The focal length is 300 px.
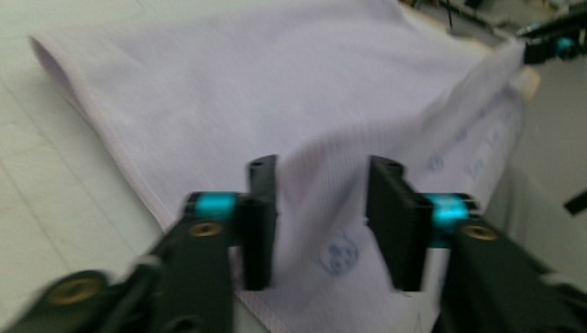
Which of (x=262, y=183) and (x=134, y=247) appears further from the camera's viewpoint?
(x=134, y=247)

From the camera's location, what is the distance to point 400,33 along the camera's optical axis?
1.150 feet

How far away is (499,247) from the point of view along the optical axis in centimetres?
6.3

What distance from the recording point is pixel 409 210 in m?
0.076

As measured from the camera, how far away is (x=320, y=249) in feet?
0.397

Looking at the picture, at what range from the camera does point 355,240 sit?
13.3cm

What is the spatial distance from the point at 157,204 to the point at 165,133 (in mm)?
46

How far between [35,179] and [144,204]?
0.049m

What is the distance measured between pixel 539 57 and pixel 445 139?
0.153 m

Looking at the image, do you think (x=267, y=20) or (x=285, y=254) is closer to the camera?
(x=285, y=254)

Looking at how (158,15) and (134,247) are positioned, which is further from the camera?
(158,15)

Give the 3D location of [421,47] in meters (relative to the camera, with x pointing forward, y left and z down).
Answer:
(0.335, -0.143, -0.133)

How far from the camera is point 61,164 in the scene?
0.464ft

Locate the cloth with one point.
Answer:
(319, 201)

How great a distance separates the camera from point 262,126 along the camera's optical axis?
19.1 cm

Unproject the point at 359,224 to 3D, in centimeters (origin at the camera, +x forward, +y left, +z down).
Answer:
(14.0, -3.0, 2.7)

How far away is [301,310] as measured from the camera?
101 mm

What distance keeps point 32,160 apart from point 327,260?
5.62 inches
